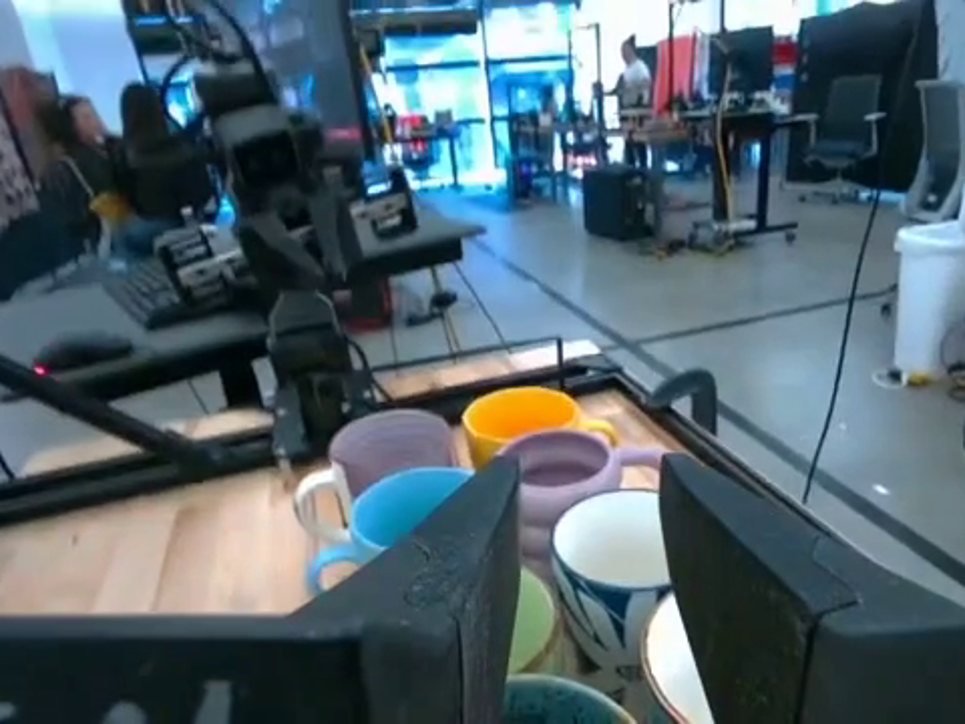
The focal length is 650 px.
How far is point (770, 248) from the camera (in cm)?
448.6
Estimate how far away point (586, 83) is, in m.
5.421
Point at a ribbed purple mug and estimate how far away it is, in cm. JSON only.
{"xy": [569, 461], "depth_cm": 45.1}
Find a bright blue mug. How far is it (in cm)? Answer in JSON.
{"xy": [409, 493], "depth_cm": 42.8}
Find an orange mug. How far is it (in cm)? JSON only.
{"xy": [521, 411], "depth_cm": 53.0}
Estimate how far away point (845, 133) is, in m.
4.526
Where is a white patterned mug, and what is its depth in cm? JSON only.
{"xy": [610, 546], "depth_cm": 34.8}
